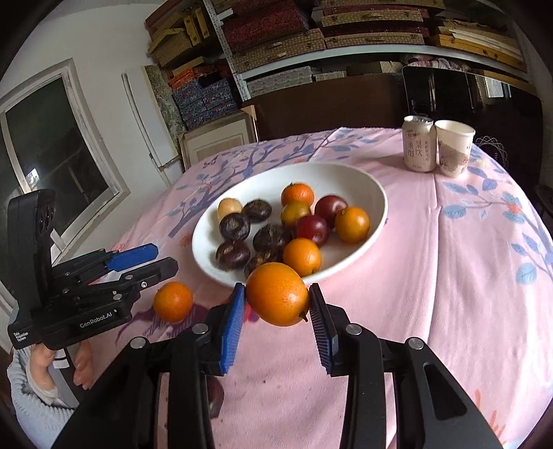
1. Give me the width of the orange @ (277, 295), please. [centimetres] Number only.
3.8
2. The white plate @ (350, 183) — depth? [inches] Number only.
11.6
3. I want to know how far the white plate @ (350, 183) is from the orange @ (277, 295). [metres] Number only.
0.242
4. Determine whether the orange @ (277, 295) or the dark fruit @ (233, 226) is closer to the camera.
orange
